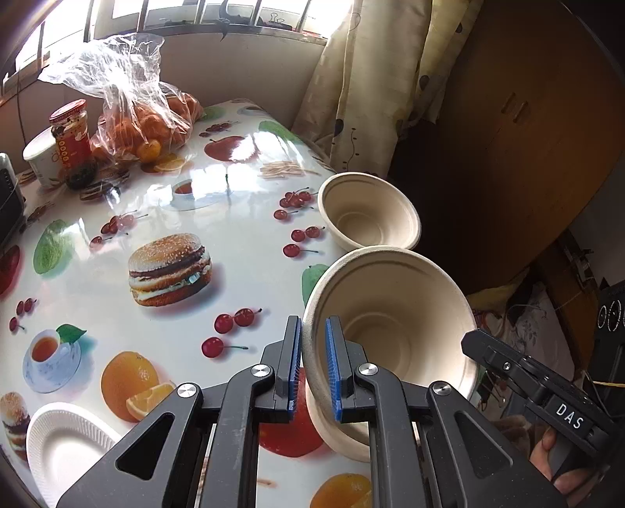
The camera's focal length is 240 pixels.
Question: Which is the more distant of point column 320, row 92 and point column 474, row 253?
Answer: point column 474, row 253

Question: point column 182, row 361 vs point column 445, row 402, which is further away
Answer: point column 182, row 361

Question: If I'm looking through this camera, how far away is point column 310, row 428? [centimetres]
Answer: 17.5 centimeters

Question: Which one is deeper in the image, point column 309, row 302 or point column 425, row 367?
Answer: point column 425, row 367

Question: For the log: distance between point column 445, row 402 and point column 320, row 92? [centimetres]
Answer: 72.9 centimeters

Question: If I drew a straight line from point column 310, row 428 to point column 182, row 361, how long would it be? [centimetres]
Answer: 12.6 centimeters

